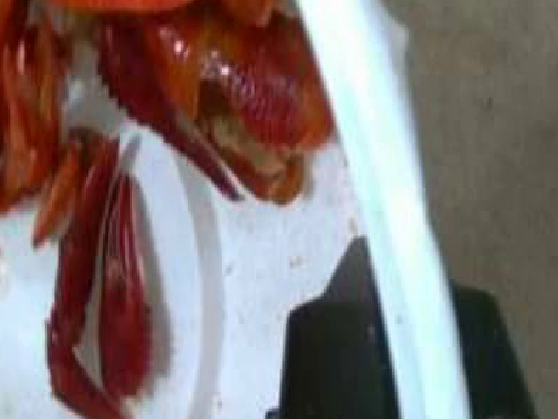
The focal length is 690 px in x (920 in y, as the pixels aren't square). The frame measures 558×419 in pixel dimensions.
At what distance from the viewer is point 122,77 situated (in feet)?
0.55

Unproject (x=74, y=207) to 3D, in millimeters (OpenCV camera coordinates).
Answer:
(-53, 0, 185)

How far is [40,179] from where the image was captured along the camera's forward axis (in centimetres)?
18.1

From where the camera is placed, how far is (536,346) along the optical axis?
72.2 centimetres

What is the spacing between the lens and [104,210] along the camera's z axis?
18.6 cm

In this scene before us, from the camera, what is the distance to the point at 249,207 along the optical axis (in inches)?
6.92

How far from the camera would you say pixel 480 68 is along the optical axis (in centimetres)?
68.0

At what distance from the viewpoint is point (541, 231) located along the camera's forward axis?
69.7 centimetres

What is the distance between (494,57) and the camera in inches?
26.52

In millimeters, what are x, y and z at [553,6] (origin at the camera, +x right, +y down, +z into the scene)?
(265, -147, 650)

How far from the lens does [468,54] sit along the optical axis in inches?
26.81
